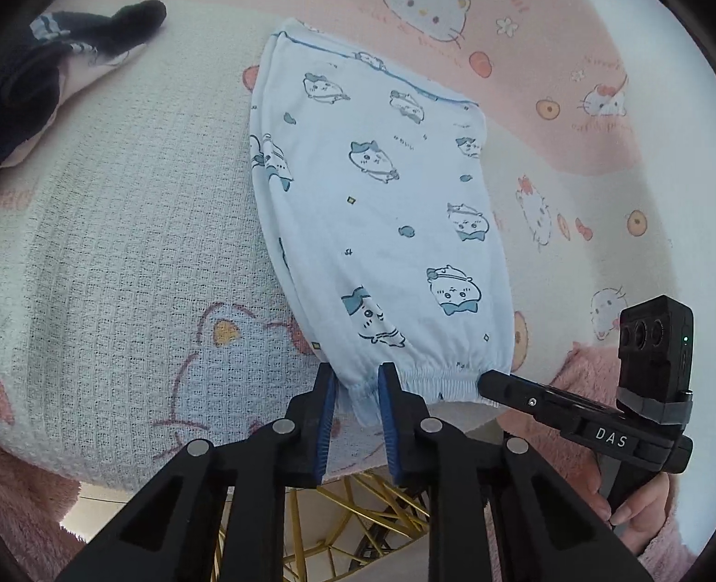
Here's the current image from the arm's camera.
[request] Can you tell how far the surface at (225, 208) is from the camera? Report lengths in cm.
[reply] Estimated at 15.0 cm.
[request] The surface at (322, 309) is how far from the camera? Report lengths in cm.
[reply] The camera is 13.6 cm from the surface at (322, 309).
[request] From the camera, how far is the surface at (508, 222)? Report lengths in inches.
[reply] Approximately 11.9 in.
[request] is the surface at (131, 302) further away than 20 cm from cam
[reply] nope
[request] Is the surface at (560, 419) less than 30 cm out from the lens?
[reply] yep
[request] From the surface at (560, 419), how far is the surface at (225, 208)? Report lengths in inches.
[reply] I get 9.0 in.
